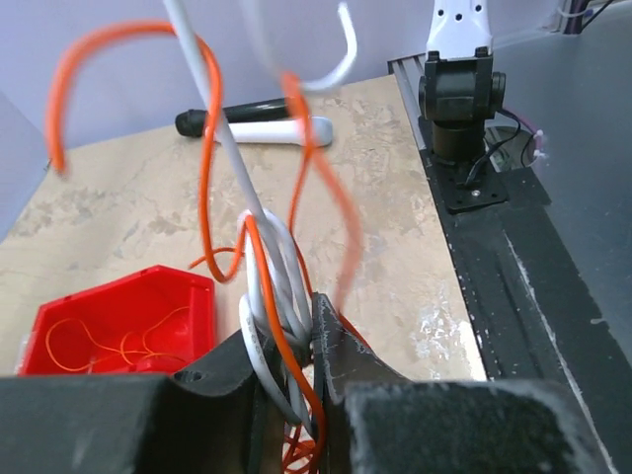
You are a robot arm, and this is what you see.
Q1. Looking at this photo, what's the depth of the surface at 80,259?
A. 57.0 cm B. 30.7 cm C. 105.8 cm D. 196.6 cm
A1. A.

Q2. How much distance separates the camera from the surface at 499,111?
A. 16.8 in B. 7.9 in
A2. A.

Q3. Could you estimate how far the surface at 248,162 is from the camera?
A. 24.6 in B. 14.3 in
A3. A.

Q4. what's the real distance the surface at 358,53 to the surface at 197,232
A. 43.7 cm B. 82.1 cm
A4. A.

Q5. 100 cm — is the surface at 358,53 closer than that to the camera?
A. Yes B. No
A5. A.

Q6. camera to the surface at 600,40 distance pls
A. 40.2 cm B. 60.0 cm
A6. B.

